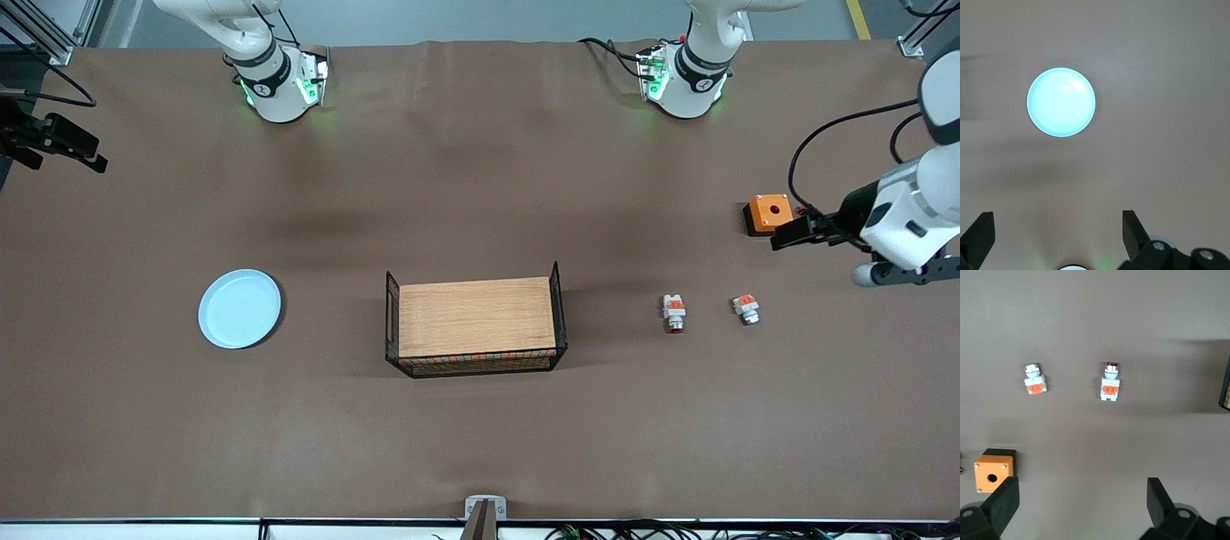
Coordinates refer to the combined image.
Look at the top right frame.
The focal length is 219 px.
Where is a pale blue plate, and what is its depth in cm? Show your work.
Location: (1061, 102)
Endpoints: (1026, 102), (1095, 102)
Span in the image = 1095 - 1026 = 69 px
Actual span ≈ 18.8 cm
Depth = focal length × actual span / span in the image = 219 × 18.8 / 69 = 59.7 cm
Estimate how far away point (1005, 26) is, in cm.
57.1
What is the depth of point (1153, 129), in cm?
60.8
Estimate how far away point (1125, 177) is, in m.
0.632
